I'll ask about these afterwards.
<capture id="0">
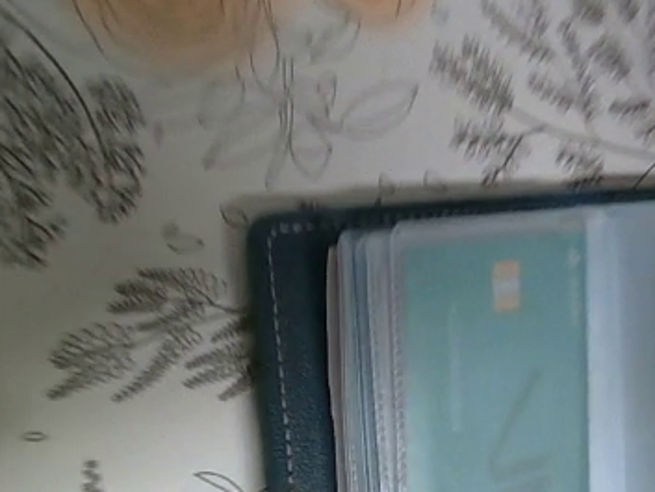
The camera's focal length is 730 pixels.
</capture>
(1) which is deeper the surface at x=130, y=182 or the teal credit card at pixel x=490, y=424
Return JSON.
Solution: {"answer": "teal credit card at pixel x=490, y=424"}
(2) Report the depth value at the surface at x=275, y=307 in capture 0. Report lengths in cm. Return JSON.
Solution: {"answer_cm": 13.2}
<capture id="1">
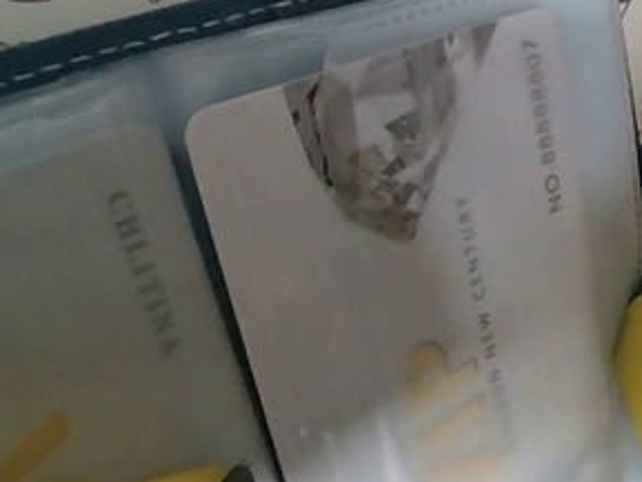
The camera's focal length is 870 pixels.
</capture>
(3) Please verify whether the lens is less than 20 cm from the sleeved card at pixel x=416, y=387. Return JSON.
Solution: {"answer": true}
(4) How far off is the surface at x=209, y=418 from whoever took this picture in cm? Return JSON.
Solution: {"answer_cm": 9.5}
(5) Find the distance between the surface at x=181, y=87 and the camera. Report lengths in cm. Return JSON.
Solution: {"answer_cm": 9.0}
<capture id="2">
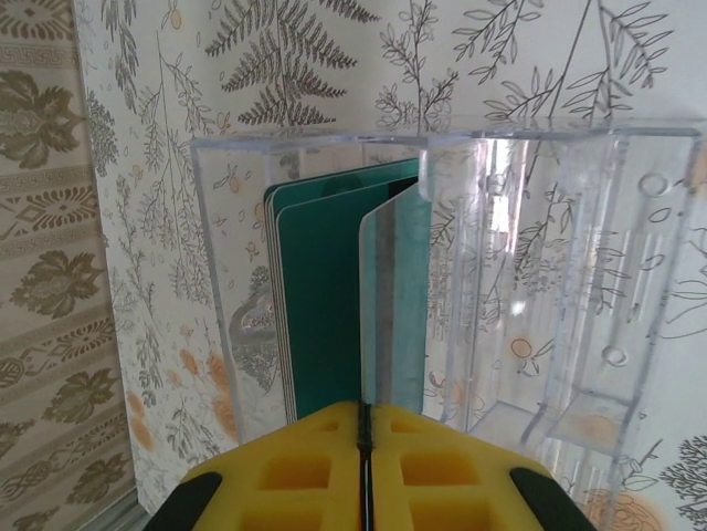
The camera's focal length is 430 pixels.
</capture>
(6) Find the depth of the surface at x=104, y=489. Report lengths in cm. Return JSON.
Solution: {"answer_cm": 52.9}
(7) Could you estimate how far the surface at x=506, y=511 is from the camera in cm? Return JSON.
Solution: {"answer_cm": 5.3}
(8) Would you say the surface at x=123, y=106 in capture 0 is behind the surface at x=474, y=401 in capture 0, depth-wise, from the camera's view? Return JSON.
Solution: {"answer": false}
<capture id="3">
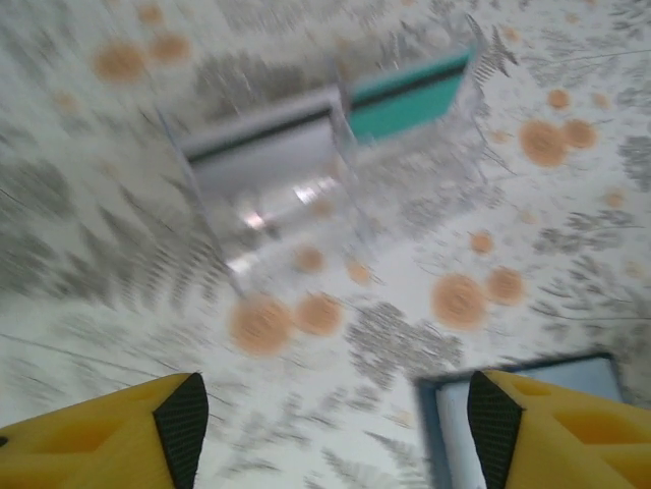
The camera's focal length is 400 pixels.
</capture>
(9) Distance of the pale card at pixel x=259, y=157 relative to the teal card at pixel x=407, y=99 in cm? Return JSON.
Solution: {"answer_cm": 10.0}
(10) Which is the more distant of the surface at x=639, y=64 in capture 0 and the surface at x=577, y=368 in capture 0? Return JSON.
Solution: {"answer": "surface at x=639, y=64 in capture 0"}
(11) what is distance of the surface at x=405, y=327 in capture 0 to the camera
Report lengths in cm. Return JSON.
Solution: {"answer_cm": 14.0}
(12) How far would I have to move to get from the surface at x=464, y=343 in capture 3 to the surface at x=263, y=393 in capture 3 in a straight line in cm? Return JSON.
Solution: {"answer_cm": 14.7}
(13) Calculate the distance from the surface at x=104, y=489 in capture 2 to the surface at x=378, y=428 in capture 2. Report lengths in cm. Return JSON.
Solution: {"answer_cm": 60.6}
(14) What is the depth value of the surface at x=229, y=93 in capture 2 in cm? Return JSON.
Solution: {"answer_cm": 21.9}
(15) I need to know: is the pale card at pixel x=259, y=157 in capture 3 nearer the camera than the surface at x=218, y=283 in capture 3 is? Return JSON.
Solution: {"answer": true}
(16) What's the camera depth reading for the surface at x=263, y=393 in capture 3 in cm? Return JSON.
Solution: {"answer_cm": 25.9}
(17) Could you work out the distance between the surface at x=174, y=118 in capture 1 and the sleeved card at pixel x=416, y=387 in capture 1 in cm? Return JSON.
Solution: {"answer_cm": 4.5}
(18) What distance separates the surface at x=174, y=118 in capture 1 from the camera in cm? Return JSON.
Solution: {"answer_cm": 8.9}
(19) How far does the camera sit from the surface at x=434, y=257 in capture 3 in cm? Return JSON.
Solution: {"answer_cm": 30.5}
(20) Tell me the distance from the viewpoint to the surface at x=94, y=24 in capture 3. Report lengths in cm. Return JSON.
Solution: {"answer_cm": 32.2}
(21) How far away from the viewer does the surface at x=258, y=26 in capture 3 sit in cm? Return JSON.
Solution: {"answer_cm": 34.5}
